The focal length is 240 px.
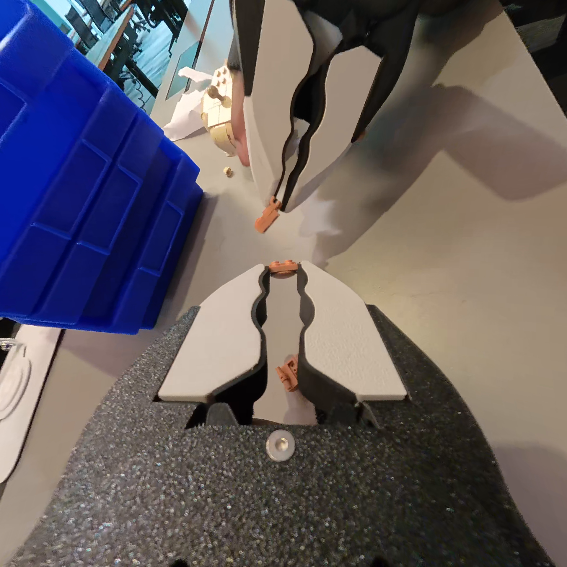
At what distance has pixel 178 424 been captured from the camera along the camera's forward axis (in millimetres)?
57

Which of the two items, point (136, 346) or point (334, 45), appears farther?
point (136, 346)

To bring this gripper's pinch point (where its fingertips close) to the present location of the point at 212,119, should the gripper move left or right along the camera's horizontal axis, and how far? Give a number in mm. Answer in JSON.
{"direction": "left", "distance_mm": 69}

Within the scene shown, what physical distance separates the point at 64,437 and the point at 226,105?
395 millimetres

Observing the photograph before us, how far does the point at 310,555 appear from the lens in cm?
3.7

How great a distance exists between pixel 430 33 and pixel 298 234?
0.23 metres

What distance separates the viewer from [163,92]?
2.584 feet

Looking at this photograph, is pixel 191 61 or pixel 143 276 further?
pixel 191 61

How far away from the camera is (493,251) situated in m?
0.14

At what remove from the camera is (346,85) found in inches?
4.98

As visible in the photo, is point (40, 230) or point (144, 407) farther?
point (40, 230)

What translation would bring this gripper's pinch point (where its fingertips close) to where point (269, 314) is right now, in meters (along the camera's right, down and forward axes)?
(-0.011, 0.035, 0.056)

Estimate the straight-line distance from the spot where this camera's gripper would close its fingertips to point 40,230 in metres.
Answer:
0.18

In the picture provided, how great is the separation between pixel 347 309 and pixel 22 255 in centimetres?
21.7

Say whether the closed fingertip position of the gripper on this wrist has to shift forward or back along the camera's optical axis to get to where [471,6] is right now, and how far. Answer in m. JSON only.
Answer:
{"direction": "forward", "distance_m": 0.068}

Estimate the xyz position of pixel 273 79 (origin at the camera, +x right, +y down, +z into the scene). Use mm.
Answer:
(-5, -101, 117)

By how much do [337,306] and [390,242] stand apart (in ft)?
0.34

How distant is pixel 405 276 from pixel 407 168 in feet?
0.30

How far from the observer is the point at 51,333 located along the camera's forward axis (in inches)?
14.60

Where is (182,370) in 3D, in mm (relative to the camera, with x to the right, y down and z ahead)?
(-30, 25, 70)

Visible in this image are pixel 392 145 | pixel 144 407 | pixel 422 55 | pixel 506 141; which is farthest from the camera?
pixel 422 55

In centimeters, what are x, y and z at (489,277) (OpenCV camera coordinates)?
(11.9, -0.3, 13.8)

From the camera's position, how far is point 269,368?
0.599 feet

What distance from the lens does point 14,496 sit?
275 millimetres

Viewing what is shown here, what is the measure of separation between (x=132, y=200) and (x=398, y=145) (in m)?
0.24

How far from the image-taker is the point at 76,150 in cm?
18.4

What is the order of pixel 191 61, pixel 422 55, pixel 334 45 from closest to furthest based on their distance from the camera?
pixel 334 45, pixel 422 55, pixel 191 61
